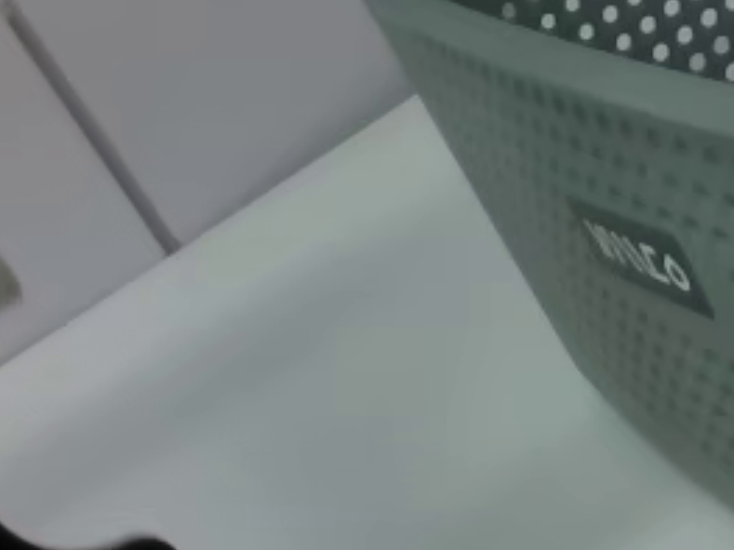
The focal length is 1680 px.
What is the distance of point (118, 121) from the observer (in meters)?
0.79

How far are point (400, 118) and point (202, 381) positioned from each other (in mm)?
188

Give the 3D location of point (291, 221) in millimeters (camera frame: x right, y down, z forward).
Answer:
(-33, -23, 763)

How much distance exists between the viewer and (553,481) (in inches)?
19.52

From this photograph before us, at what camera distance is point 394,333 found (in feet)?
2.05

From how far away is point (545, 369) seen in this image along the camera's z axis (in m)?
0.55

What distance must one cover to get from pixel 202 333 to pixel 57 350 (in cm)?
9.7

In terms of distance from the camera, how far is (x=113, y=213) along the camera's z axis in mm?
798

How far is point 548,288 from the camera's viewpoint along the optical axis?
475mm

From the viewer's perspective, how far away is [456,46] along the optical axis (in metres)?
0.37

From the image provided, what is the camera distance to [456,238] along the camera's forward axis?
664 millimetres

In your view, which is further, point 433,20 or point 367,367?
point 367,367

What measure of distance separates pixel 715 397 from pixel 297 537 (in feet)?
0.67

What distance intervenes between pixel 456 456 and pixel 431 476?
0.034ft

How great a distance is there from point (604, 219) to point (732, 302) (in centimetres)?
4.9

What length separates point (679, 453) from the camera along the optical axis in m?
0.45

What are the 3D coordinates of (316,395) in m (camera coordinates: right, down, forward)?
(-0.018, 0.044, 0.616)

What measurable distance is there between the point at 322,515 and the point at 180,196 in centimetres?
29.0

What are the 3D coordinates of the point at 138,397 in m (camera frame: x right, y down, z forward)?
(-0.092, 0.050, 0.691)
